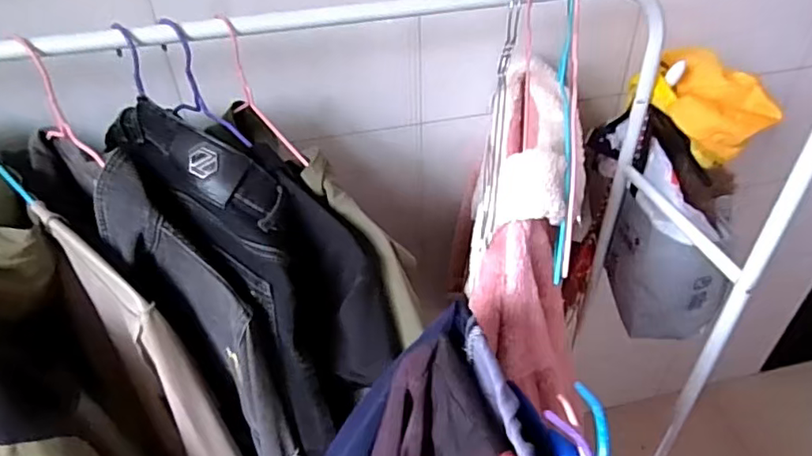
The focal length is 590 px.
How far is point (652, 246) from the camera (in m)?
0.79
